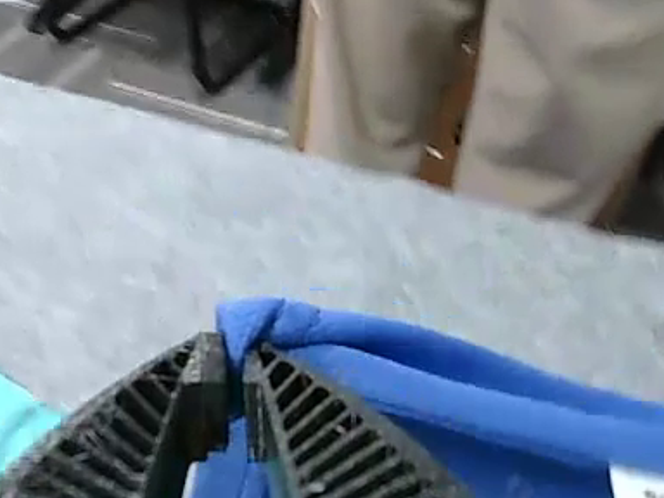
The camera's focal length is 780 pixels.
**How far is point [441, 320] from me, looking through this camera, in m? Roughly is fine. Number only.**
0.40

**What's the camera's distance to point [427, 95], in m? Roughly is fine. Number only.**
0.73

**Where along the depth axis is point [334, 251], counting from the camera, in m? Roughly is fine. Number only.**
0.44

**How far back from the lens is point [635, 377], in m? Roughly is fine. Number only.**
0.38

**Point [545, 151] is how far from the camera, in m? Roughly is fine. Number only.**
0.68

**Please give distance of point [166, 291] from point [545, 151]. Use m. Roughly is fine. Number only.**
0.39

